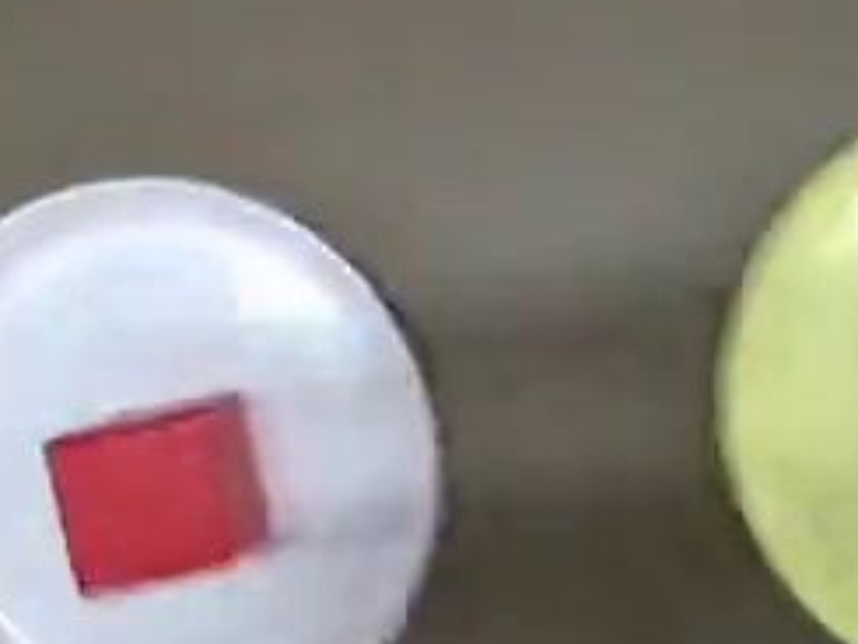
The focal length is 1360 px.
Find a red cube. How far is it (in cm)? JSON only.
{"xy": [155, 488], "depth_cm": 38.6}
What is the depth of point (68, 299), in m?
0.427
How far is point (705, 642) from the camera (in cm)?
42.0
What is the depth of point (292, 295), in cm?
41.8
